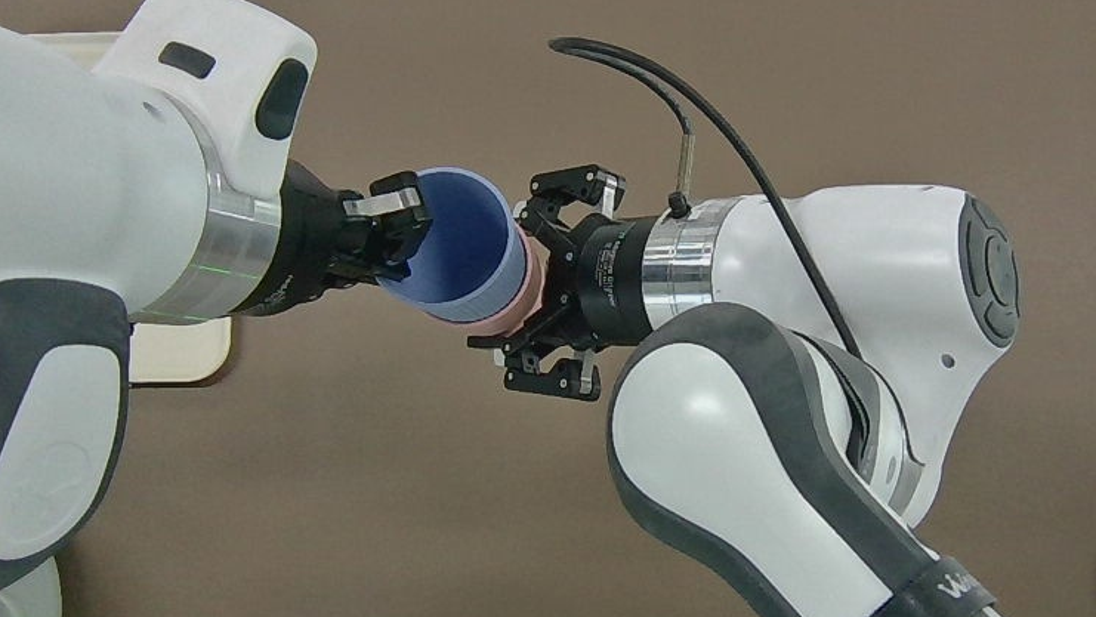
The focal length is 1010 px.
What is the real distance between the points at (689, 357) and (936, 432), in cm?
13.4
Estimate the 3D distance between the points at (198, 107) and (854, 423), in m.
0.277
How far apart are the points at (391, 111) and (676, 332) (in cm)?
57.8
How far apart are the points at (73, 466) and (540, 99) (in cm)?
63.1
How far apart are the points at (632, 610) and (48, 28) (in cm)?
71.7
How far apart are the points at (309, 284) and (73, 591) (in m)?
0.555
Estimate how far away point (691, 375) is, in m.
0.388
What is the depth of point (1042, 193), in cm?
87.7
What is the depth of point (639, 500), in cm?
40.4
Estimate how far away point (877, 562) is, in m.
0.351
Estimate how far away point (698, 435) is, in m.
0.382
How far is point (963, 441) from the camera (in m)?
0.850
